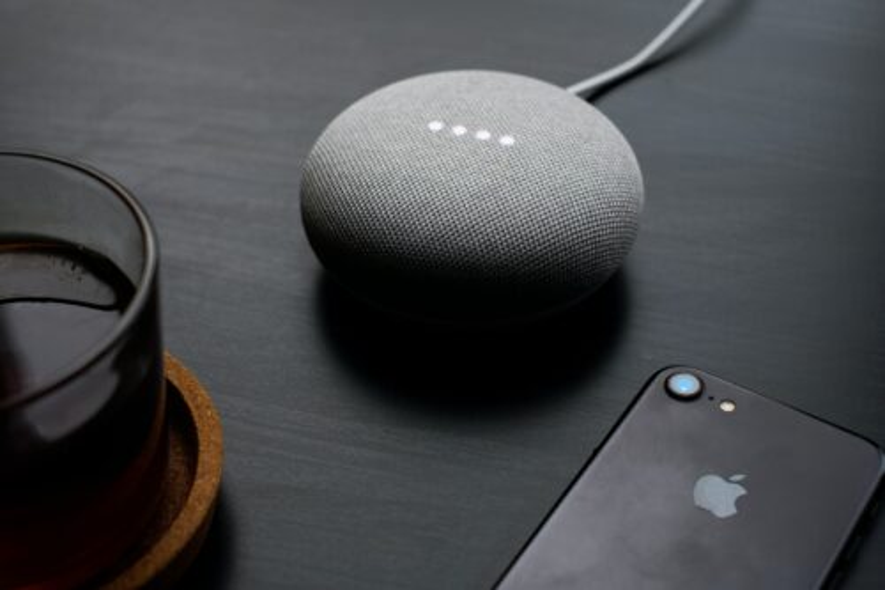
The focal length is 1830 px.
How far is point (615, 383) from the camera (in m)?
0.520
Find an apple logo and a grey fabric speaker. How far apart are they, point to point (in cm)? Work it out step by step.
Apple logo: at (719, 495), depth ~ 48.4 cm
Grey fabric speaker: at (471, 195), depth ~ 50.8 cm
Offset across the image ~ 10.3 cm
Depth offset = 50.8 - 48.4 = 2.4 cm
Distance = sqrt(offset across the image**2 + depth offset**2) = sqrt(10.3**2 + 2.4**2) = 10.6 cm
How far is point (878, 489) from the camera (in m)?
0.488
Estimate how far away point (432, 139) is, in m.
0.524
